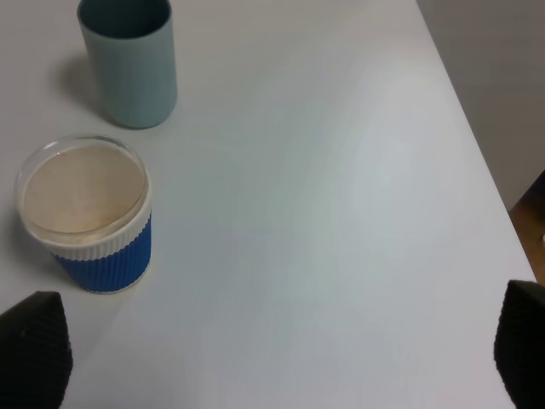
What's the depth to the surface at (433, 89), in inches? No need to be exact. The surface at (433, 89) has a depth from the camera of 21 inches.
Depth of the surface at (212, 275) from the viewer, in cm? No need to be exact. The surface at (212, 275) has a depth from the camera of 37 centimeters.
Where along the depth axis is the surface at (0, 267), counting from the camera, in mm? The estimated depth of the surface at (0, 267) from the camera is 358 millimeters.
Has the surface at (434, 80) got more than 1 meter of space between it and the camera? no
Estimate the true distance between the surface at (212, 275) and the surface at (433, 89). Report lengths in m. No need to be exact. The 3D distance between the surface at (212, 275) and the surface at (433, 89) comes to 0.31 meters.
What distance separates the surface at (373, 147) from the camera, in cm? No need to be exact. The distance between the lens and the surface at (373, 147) is 47 centimeters.
